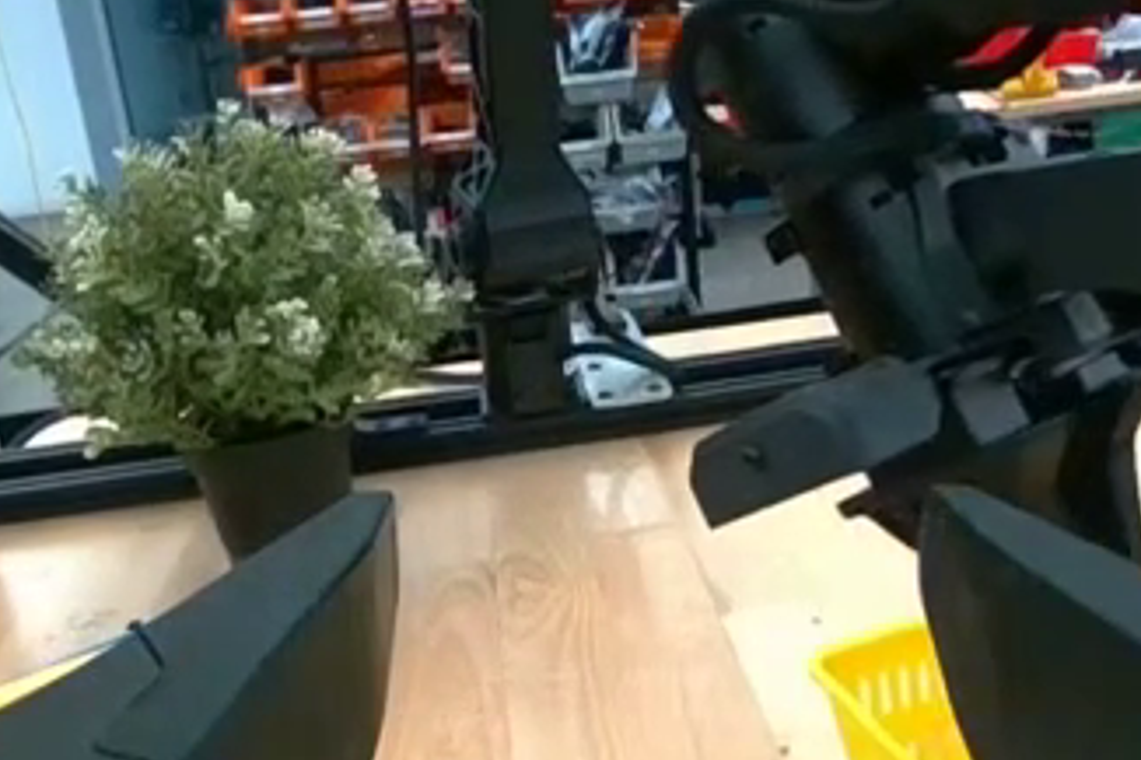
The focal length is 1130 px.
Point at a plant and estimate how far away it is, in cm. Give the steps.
Location: (257, 306)
Edge pixels: (66, 406), (372, 184)
Size in the image = √((372 − 66)² + (406 − 184)²) = 378 px
True size ≈ 17.0 cm
Depth = focal length × true size / size in the image = 1130 × 17.0 / 378 = 50.8 cm
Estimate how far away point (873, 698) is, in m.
0.350
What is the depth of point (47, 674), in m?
0.481
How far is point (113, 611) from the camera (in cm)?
54.7
